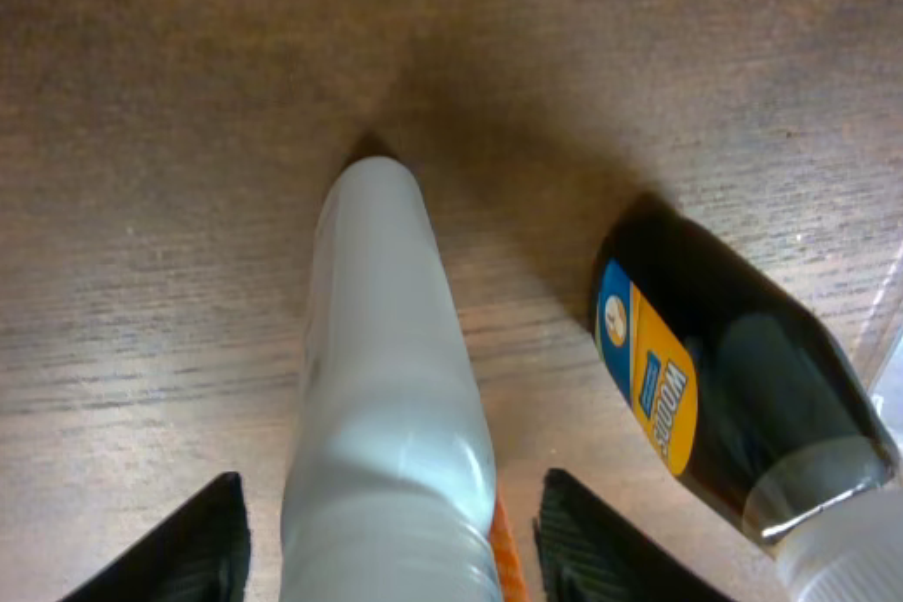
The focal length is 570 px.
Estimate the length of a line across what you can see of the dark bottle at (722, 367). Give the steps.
Real size ≈ 4.6 cm
Endpoints: (638, 420), (810, 312)
Size in pixels = √((810 − 638)² + (420 − 312)²) = 203 px
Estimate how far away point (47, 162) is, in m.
0.15
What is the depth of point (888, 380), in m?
0.20
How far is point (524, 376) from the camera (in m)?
0.19
